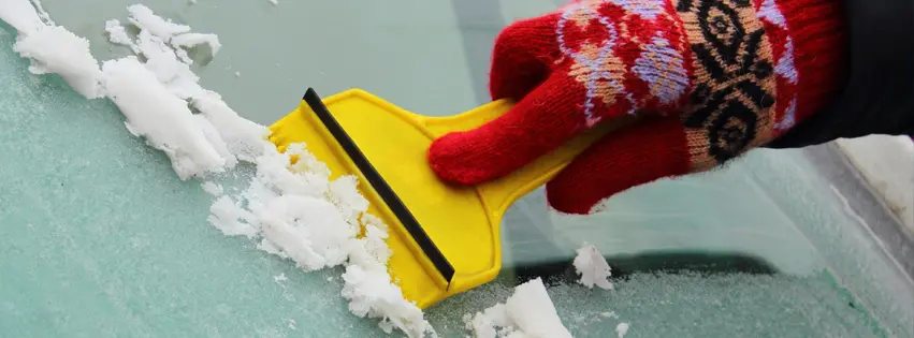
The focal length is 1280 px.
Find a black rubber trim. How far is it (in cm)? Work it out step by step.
Location: (379, 187)
Edges: (306, 92), (452, 277)
Span in the image = √((452 - 306)² + (277 - 92)²) = 236 px
True span ≈ 10.0 cm
Depth = focal length · true span / span in the image = 1280 · 10.0 / 236 = 54.2 cm
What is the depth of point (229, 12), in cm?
60.9
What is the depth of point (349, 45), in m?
0.64
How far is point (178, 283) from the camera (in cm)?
48.7
